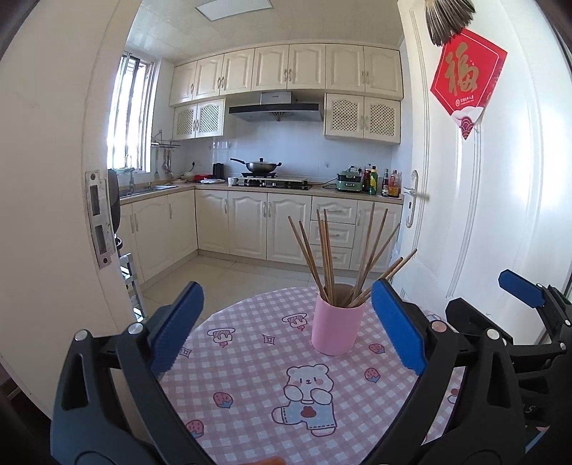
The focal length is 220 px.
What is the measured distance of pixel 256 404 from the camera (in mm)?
223

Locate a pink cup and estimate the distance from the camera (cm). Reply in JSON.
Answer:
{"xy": [337, 328], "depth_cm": 30.7}

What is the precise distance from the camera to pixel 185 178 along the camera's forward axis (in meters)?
2.532

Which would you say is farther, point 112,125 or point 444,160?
point 112,125

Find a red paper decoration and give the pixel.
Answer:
(467, 79)

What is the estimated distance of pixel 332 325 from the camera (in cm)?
30.8

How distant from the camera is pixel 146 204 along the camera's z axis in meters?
1.475

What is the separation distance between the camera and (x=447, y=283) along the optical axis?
1.788ft

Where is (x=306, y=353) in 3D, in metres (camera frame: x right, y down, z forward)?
(0.032, 0.227, 0.329)

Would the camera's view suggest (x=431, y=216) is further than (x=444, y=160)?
Yes

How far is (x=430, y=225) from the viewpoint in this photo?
70.7cm

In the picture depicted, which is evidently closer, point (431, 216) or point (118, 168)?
point (431, 216)

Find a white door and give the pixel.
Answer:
(493, 179)

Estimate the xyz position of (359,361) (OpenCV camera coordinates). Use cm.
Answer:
(12.1, 23.8, 30.5)

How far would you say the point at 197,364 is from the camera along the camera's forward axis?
279 mm

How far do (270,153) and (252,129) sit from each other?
374mm

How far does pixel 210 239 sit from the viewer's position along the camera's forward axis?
224.8cm

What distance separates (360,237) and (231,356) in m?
1.755

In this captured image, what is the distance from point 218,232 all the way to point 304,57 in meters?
1.983

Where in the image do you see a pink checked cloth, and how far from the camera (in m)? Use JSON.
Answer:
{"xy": [250, 376], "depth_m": 0.274}

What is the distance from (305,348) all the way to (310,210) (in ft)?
5.385
